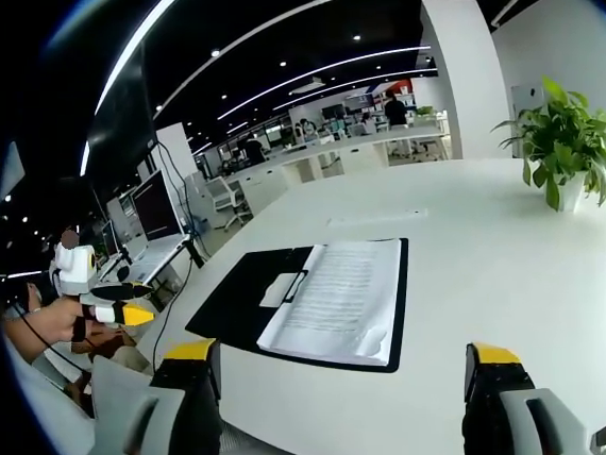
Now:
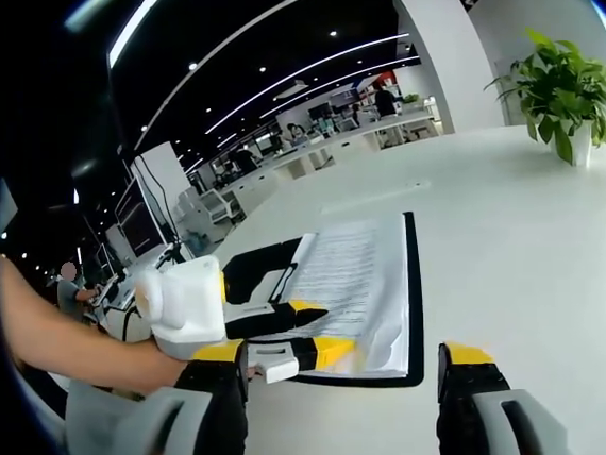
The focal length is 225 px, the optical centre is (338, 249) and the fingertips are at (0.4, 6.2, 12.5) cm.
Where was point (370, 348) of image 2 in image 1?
[361, 343]
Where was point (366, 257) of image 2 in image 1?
[365, 273]
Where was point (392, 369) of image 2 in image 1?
[377, 359]
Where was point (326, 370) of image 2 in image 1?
[325, 356]
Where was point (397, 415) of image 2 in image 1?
[376, 391]
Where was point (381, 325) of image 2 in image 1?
[372, 327]
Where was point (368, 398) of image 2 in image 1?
[355, 378]
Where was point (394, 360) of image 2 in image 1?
[379, 353]
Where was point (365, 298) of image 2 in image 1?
[361, 306]
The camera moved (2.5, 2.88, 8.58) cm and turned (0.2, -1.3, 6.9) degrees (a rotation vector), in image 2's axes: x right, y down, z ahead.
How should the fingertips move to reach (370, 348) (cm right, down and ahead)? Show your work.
In image 1: (361, 343)
Lens distortion: small
Without the rotation = (361, 343) rotated by (-0.2, 1.3, -6.9) degrees = (377, 340)
Parallax in y = 340 − 348 = -8 px, too small to triangulate
Estimated depth ≈ 20.0 cm
Right of the camera ≈ 3.1 cm
Down from the camera ≈ 9.6 cm
From the fingertips = (right, down, depth) − fingertips = (3.1, 9.6, 20.0) − (0.4, 6.2, 12.5) = (2.7, 3.4, 7.5) cm
Is that point where the fingertips would close? no
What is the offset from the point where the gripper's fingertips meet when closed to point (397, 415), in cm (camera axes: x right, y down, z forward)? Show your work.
In image 1: (376, 391)
Lens distortion: too large to triangulate
Estimated depth ≈ 14.8 cm
Right of the camera ≈ 5.0 cm
Down from the camera ≈ 14.1 cm
From the fingertips = (right, down, depth) − fingertips = (5.0, 14.1, 14.8) − (0.4, 6.2, 12.5) = (4.6, 7.9, 2.3) cm
Is that point where the fingertips would close? no
